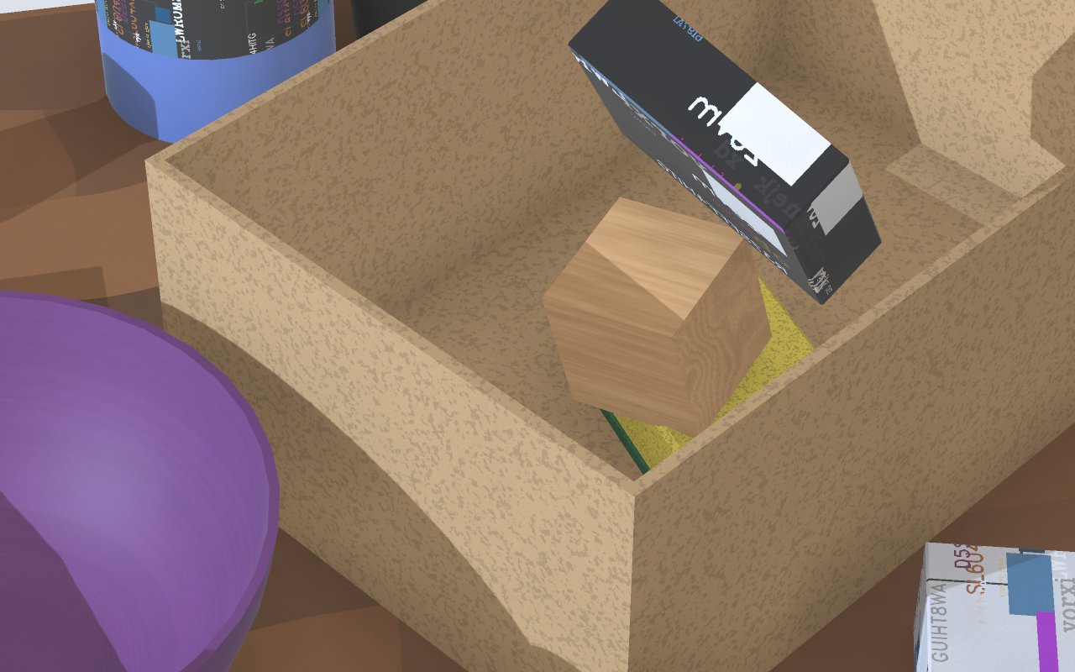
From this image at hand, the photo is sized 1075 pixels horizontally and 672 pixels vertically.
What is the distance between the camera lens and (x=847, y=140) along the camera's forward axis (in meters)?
1.028

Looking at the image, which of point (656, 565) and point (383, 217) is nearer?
point (656, 565)

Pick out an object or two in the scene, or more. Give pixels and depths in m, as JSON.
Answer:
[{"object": "cube", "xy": [658, 317], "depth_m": 0.839}]

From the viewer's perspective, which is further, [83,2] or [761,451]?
[83,2]

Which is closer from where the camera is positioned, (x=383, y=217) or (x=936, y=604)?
(x=936, y=604)

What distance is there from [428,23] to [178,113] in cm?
16.2

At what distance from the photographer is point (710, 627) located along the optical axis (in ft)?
2.609

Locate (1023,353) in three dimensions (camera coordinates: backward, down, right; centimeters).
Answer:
(-86.3, 0.5, 15.1)

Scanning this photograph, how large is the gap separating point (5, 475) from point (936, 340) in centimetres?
29.0

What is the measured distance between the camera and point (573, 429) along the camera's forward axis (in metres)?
0.913

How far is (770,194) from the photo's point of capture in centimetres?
77.8

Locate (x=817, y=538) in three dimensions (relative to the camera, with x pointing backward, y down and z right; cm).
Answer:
(-81.9, 6.0, 8.2)

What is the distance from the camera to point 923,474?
852 mm

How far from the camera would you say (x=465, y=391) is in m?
0.761

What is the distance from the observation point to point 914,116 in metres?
1.023

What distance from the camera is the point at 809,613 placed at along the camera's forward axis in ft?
2.757

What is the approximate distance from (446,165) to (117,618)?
0.195 metres

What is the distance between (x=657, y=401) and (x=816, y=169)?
11.6 cm
